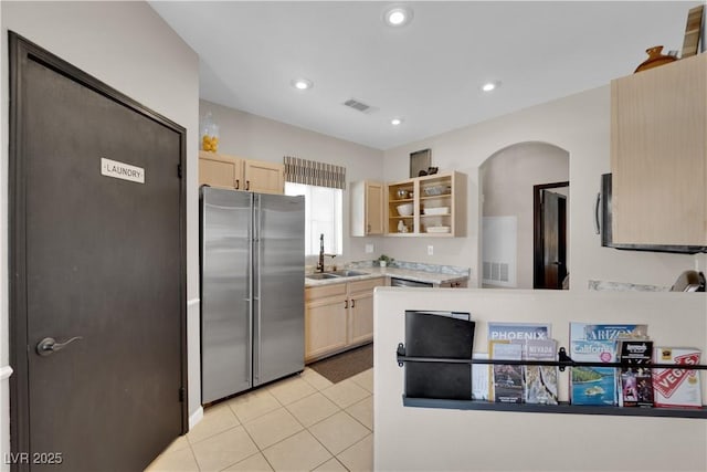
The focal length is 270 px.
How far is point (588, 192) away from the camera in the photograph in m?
2.49

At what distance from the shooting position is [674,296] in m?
0.93

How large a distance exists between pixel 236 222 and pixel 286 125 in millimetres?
1713

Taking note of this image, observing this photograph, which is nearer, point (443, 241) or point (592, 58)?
point (592, 58)

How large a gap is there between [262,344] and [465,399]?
191 cm

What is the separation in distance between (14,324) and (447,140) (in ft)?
13.1

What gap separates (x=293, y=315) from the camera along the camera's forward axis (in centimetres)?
262

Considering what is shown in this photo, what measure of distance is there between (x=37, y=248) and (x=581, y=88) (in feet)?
12.9

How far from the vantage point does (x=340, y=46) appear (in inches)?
76.0

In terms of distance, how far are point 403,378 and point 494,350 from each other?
0.36 metres

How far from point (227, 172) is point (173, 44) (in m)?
0.95

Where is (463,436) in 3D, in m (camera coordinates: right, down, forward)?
(0.43, 0.78, 1.04)

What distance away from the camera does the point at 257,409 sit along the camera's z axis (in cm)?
217

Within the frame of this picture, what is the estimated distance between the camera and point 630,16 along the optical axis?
163 centimetres

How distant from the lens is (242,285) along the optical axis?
7.47 ft

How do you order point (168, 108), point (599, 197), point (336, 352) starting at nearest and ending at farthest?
point (168, 108), point (599, 197), point (336, 352)

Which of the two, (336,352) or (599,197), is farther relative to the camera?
(336,352)

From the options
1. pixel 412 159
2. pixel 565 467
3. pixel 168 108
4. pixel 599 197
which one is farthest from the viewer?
pixel 412 159

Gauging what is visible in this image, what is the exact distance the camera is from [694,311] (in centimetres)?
92

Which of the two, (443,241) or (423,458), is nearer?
(423,458)

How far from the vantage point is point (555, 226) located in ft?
13.5

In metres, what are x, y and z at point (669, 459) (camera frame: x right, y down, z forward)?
(1.13, 0.80, 0.96)

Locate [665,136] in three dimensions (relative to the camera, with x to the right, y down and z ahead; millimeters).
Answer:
(1019, -325, 873)
